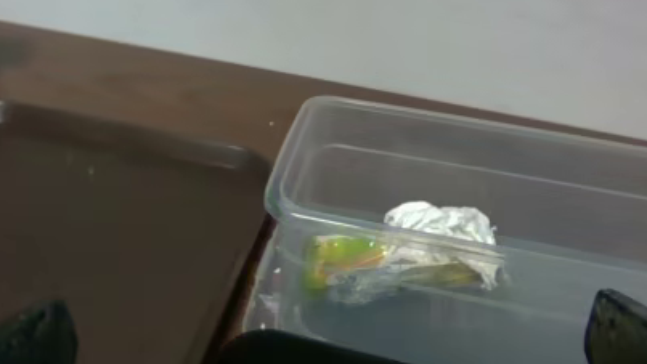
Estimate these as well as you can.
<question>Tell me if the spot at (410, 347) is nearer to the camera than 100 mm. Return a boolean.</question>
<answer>False</answer>
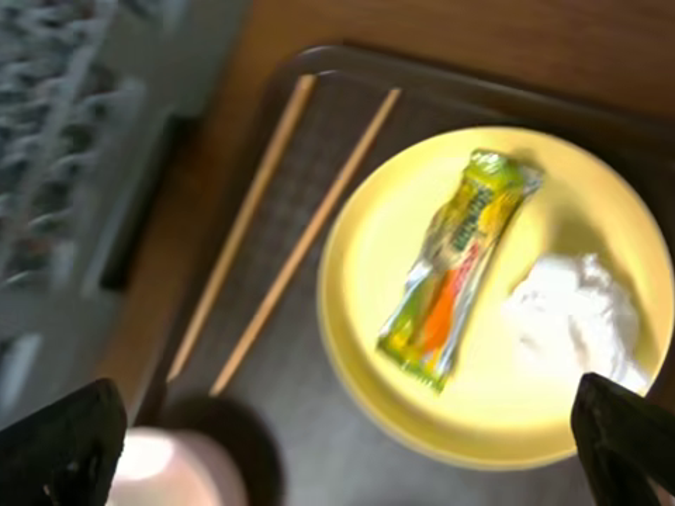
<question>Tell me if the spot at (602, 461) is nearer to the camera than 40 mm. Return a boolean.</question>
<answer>False</answer>
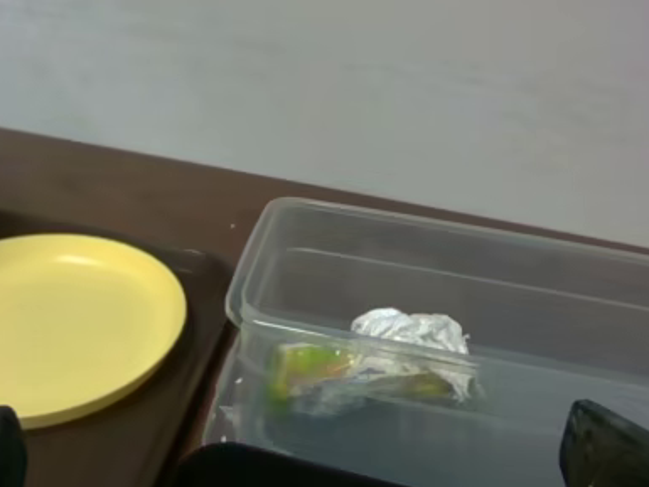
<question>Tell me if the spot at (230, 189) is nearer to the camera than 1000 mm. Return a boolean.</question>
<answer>True</answer>
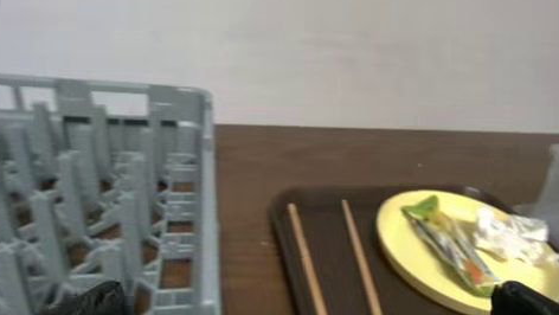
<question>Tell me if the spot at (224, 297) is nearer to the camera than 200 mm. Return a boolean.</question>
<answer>False</answer>
